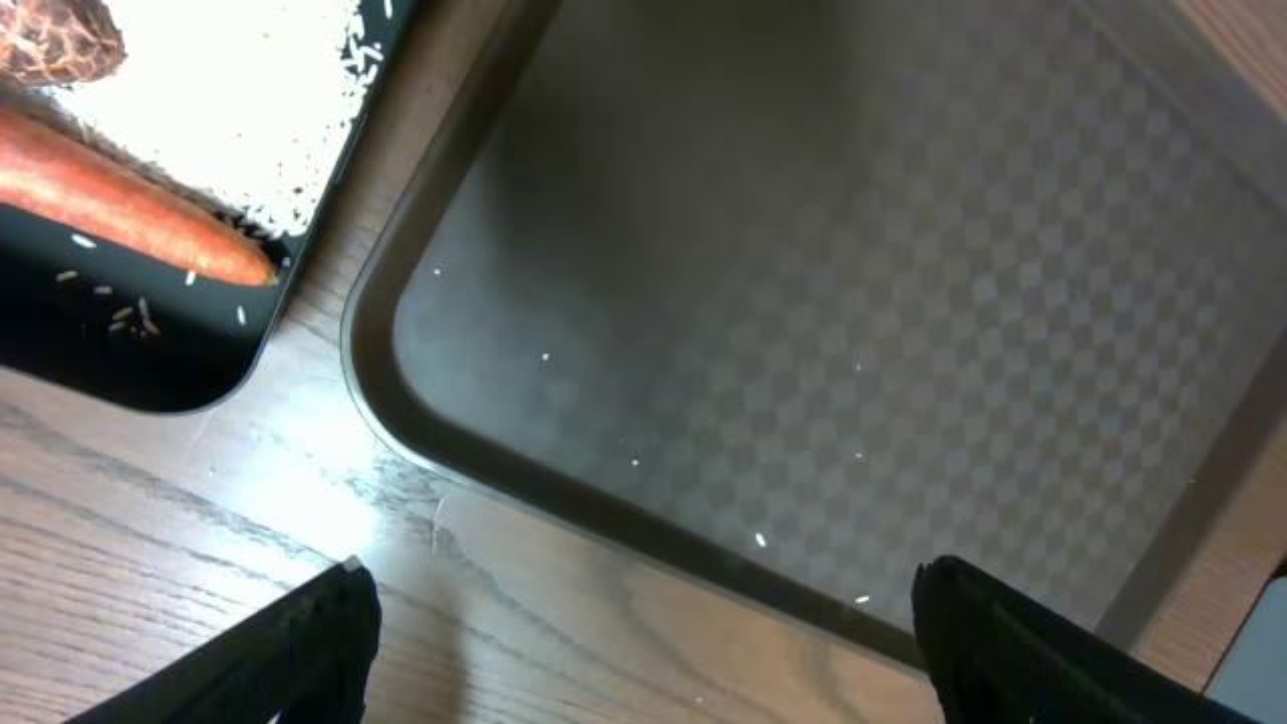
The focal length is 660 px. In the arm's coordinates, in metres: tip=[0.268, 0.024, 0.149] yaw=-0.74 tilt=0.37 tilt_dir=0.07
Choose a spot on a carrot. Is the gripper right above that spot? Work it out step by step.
Carrot: at (65, 184)
Going straight down, the gripper lands at: (536, 375)
Offset right in the image ≈ -0.131 m
Offset up in the image ≈ 0.065 m
Image right, in the arm's axes = (cos(yaw), sin(yaw)) = (cos(-0.74), sin(-0.74)) = (0.738, -0.674)
Image up, in the arm's axes = (-sin(yaw), cos(yaw)) = (0.674, 0.738)
Move = offset right · image right + offset up · image up = -0.131 · (0.738, -0.674) + 0.065 · (0.674, 0.738) = (-0.053, 0.136) m
New position = tip + move = (0.268, 0.024) + (-0.053, 0.136) = (0.215, 0.160) m
Length of the move = √((-0.053)² + 0.136²) = 0.146 m
Lined up (within 0.02 m)? 0.146 ≥ 0.02, so no
